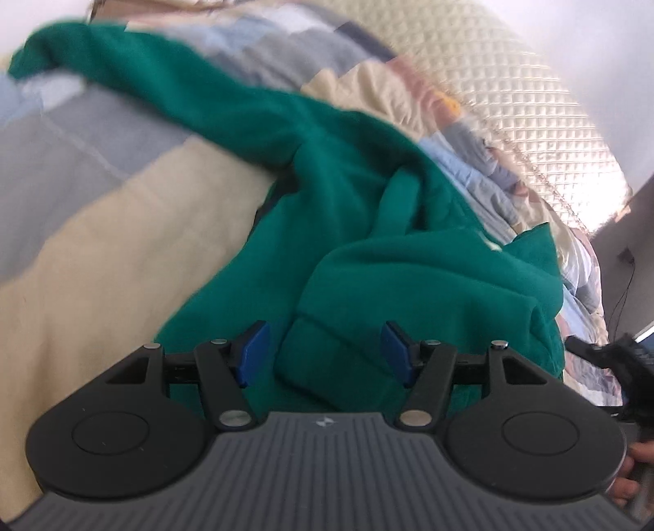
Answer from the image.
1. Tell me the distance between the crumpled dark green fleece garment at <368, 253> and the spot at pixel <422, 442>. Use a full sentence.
The estimated distance from the spot at pixel <422, 442> to the crumpled dark green fleece garment at <368, 253> is 0.163 m.
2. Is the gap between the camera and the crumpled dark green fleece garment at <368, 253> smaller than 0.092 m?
no
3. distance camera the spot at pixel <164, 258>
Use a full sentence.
From the viewpoint of this photo, the spot at pixel <164, 258> is 0.198 m away.
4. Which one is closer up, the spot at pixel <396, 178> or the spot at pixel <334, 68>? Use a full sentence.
Of the spot at pixel <396, 178> and the spot at pixel <334, 68>, the shallower in depth is the spot at pixel <396, 178>.
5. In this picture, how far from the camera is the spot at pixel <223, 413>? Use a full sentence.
The spot at pixel <223, 413> is at a depth of 0.061 m.
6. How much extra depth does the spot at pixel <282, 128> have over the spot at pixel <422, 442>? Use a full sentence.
Compared with the spot at pixel <422, 442>, the spot at pixel <282, 128> is farther from the lens by 0.238 m.
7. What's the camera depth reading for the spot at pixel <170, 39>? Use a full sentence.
The distance from the camera to the spot at pixel <170, 39> is 0.276 m.
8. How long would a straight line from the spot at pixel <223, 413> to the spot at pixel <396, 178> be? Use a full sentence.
From the spot at pixel <223, 413> to the spot at pixel <396, 178> it is 0.352 m.
